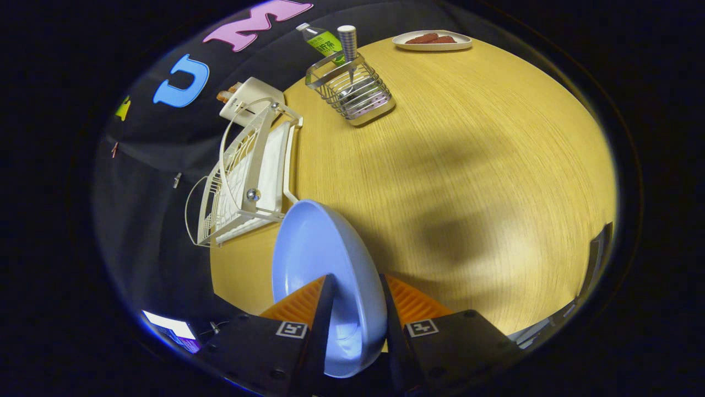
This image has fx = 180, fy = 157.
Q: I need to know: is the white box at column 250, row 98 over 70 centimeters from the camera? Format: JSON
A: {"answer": false}
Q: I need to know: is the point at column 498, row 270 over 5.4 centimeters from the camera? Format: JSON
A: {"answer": true}
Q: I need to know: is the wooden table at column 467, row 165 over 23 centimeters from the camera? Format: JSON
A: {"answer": false}
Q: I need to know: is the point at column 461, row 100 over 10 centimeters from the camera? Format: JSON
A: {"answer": true}
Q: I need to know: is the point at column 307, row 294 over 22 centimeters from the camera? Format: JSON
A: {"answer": false}
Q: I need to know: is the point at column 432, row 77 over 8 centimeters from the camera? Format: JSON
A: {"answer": true}
